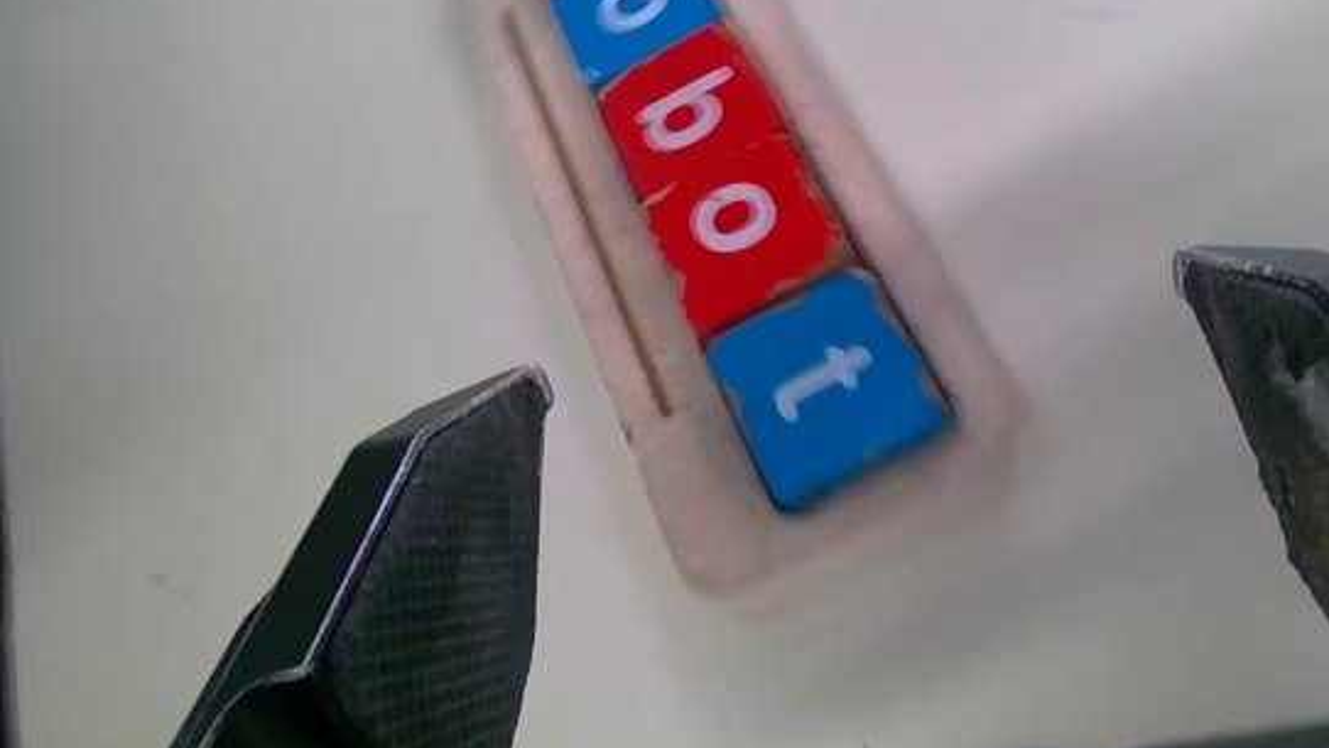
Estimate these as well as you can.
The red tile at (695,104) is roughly 30 millimetres across.
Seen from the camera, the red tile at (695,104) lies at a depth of 181 millimetres.
